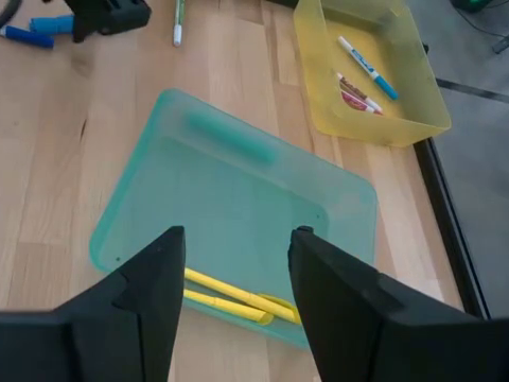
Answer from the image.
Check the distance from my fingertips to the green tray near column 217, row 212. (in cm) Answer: About 26.4 cm from the green tray near column 217, row 212.
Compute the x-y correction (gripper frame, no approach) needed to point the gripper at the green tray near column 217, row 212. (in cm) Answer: It's 0.2 cm to the right and 10.0 cm down in the gripper's frame.
